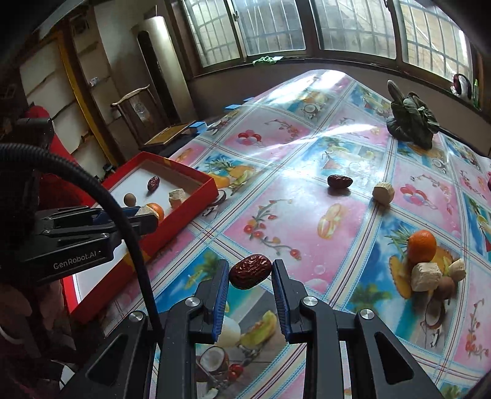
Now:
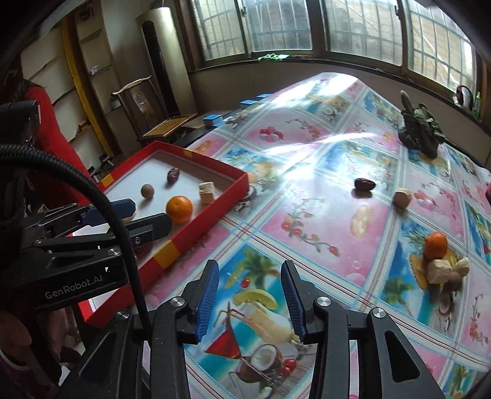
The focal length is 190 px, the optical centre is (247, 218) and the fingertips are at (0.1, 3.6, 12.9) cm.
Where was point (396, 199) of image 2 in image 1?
[376, 195]
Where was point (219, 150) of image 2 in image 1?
[199, 157]
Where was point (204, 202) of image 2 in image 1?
[173, 208]
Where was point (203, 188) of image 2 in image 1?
[172, 195]
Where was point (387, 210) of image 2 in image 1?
[364, 208]
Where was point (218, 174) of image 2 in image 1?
[192, 180]
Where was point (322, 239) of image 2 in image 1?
[284, 242]
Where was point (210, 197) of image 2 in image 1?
[178, 203]
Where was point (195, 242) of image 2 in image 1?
[163, 246]
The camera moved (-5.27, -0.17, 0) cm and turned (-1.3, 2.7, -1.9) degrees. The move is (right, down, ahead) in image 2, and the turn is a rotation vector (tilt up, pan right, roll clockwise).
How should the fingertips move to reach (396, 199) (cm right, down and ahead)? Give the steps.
Match in image 1: (376, 195)
Lens distortion: too large to triangulate
Estimated depth ≈ 19.3 cm
Right of the camera ≈ 19.8 cm
Down from the camera ≈ -2.5 cm
Offset = (right, down, depth) - fingertips = (19.8, -2.5, 19.3) - (0.1, 3.6, 12.9) = (19.7, -6.1, 6.4) cm
Between the fingers? no
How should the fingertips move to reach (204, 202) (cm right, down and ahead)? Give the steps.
Match in image 1: (173, 208)
Lens distortion: too large to triangulate
Estimated depth ≈ 23.1 cm
Right of the camera = (x - centre x) * depth / focal length = (204 - 247) * 23.1 / 190 = -5.2 cm
Down from the camera = (y - centre y) * depth / focal length = (202 - 218) * 23.1 / 190 = -1.9 cm
Offset = (right, down, depth) - fingertips = (-5.2, -1.9, 23.1) - (0.1, 3.6, 12.9) = (-5.3, -5.5, 10.2) cm
Between the fingers? no
